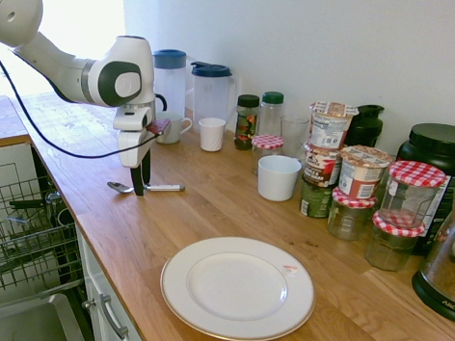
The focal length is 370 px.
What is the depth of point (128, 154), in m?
0.80
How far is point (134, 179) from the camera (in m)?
0.88
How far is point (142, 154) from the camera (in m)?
0.84
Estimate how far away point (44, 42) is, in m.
0.69
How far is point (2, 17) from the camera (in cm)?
51.6
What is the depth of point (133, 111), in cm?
80.3
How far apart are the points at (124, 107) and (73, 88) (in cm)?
11.5
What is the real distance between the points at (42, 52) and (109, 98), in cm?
14.6
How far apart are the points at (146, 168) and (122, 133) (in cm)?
17.7
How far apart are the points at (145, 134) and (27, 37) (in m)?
0.35
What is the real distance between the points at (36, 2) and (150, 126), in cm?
36.2
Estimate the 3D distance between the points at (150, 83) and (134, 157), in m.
0.16
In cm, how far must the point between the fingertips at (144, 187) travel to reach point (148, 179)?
3.8
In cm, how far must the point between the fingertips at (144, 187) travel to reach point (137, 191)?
4.7
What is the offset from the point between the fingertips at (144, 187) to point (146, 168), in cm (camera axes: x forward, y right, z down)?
1.3, 0.4, -5.1
